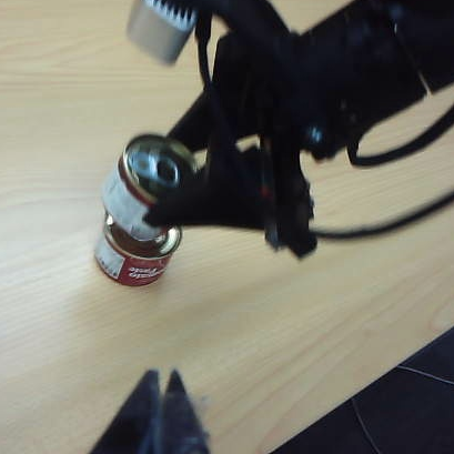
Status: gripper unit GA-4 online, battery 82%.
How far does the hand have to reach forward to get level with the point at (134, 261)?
Along where the gripper points, the separation between its tips and the point at (134, 261) is 0.202 m.
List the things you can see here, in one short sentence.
There are two small cans, a black robot arm with cables, the dark tips of another gripper, and a light wooden table.
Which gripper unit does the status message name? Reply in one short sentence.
The status message names gripper unit GA-4.
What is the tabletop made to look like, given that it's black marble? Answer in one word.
Wood
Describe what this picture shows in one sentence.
A black robot arm has its gripper around a small can just above another can on a light wooden table, while a second gripper's tips show at the bottom edge.
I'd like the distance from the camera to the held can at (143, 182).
The held can at (143, 182) has a depth from the camera of 0.286 m.
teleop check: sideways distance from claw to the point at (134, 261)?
Lining my fingers up with the point at (134, 261) takes a sideways move of 0.043 m left.
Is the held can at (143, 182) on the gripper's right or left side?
Relative to the gripper, the held can at (143, 182) is on the left.
